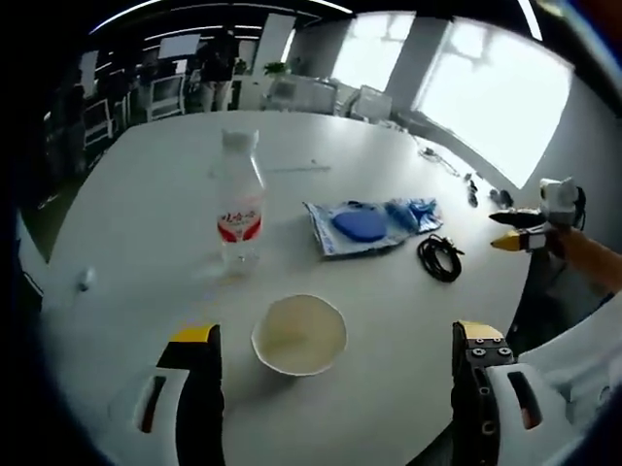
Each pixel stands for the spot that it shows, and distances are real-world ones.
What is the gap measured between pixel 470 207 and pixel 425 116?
6.818ft

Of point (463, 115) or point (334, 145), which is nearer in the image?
point (334, 145)

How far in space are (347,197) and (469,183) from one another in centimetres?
93.0

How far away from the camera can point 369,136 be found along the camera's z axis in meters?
0.88

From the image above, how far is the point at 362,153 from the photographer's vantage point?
2.171ft

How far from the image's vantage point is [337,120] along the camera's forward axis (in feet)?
3.10

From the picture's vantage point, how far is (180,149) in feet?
1.34

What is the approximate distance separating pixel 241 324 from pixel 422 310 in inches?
10.03

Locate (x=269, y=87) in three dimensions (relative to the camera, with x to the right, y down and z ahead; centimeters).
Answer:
(-80.2, -197.8, 206.7)

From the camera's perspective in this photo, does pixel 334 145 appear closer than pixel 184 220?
No

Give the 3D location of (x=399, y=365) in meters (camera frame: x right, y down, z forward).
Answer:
(0.086, 0.158, 0.214)

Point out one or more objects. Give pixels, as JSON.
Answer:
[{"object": "white paper cup", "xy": [300, 335]}, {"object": "clear plastic water bottle", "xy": [238, 198]}]

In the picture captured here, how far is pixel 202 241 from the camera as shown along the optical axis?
25.9 centimetres

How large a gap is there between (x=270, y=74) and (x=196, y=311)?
3.54m

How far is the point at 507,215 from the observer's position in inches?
11.53

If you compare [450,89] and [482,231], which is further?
[450,89]

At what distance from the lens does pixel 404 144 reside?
100.6cm

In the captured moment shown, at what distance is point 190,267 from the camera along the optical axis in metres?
0.23
